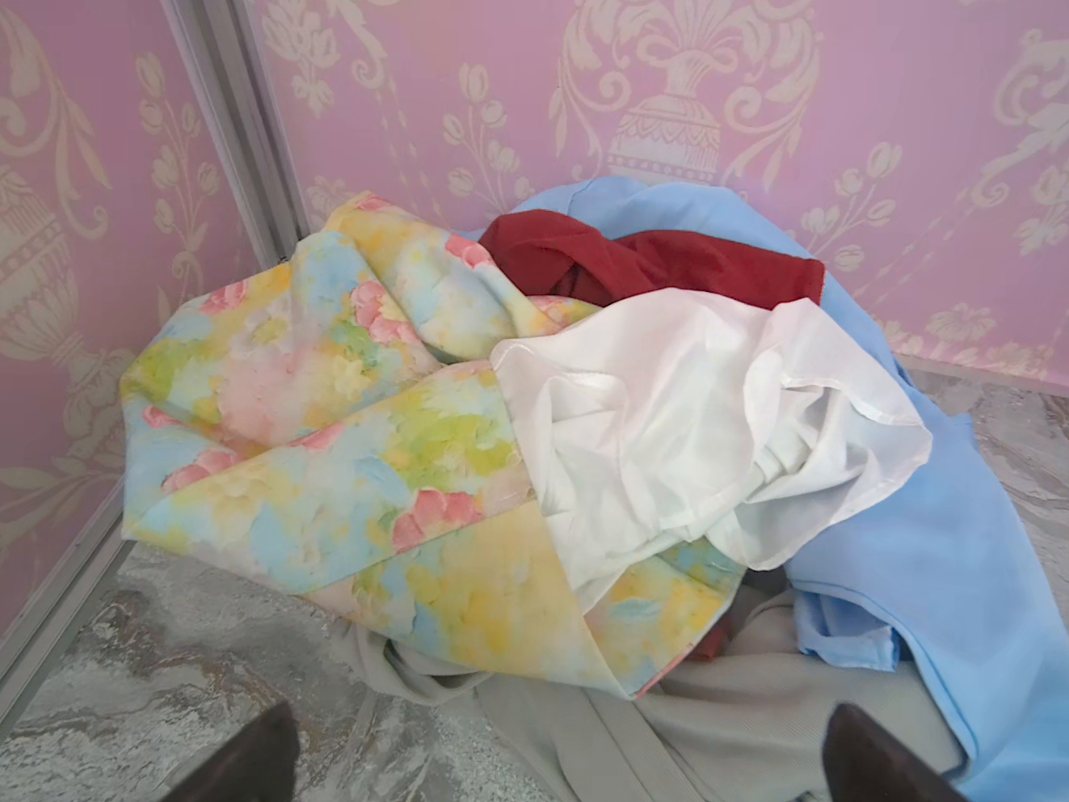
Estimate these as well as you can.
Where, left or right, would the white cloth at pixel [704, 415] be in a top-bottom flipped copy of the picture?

right

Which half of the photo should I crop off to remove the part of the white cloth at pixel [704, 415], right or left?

right

